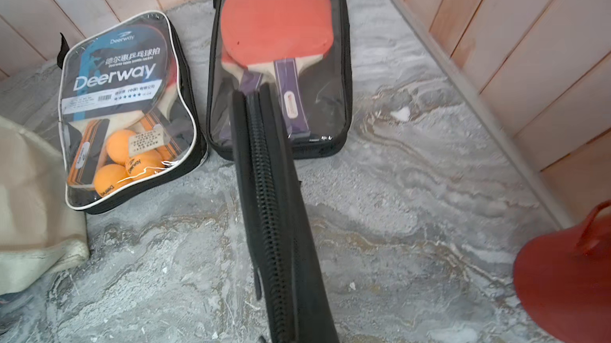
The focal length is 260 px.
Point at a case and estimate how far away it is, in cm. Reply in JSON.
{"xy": [132, 141], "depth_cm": 30.7}
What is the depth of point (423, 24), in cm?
39.8
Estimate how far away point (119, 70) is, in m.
0.360
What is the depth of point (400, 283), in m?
0.258
